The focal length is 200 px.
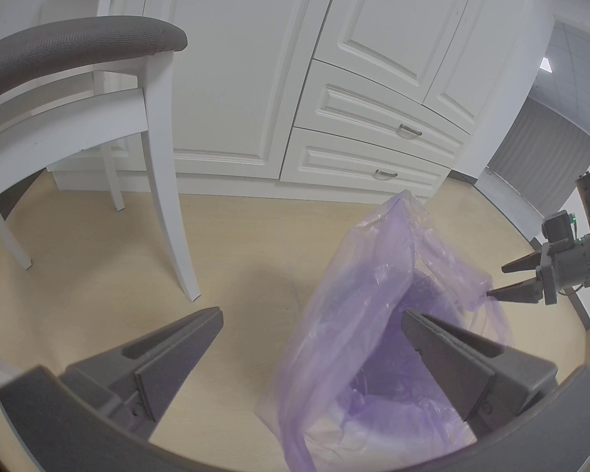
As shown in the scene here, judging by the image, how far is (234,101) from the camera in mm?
405

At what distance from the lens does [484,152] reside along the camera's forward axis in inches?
55.62

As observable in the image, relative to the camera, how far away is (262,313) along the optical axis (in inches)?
16.29

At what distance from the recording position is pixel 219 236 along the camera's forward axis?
0.522m

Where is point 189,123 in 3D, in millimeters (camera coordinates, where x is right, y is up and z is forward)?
(-272, 274, 419)

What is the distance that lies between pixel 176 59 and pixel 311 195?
0.574 m

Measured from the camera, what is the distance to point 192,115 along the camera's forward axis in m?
0.406

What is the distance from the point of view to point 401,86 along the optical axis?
429mm

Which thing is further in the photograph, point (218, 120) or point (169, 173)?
point (218, 120)

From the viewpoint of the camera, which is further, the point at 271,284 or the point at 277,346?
the point at 271,284

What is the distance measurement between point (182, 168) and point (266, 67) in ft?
1.157

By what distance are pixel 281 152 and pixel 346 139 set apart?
200 millimetres

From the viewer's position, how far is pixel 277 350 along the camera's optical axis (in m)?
0.367

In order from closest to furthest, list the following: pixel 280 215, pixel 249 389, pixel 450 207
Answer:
pixel 249 389, pixel 280 215, pixel 450 207

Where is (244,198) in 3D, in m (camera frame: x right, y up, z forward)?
(-0.171, 0.123, 0.650)

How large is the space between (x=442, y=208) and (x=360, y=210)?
2.287 ft

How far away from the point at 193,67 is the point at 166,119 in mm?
331

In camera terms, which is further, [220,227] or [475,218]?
[475,218]

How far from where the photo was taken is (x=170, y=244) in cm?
25.5

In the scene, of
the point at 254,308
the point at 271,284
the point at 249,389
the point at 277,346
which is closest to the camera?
the point at 249,389

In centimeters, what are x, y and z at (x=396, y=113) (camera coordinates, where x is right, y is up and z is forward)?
(31.3, 37.7, 49.3)

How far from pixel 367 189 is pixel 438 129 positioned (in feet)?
1.204

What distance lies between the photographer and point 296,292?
46.9cm
